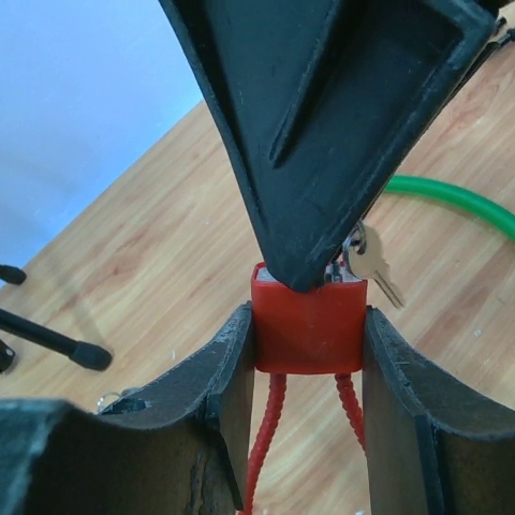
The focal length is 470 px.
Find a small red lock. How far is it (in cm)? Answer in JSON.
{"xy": [310, 322], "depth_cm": 13.2}
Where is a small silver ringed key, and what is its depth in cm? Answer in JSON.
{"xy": [364, 251], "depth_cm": 13.6}
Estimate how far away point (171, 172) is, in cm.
48.8
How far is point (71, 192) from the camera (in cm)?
54.3
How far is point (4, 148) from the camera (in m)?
0.49
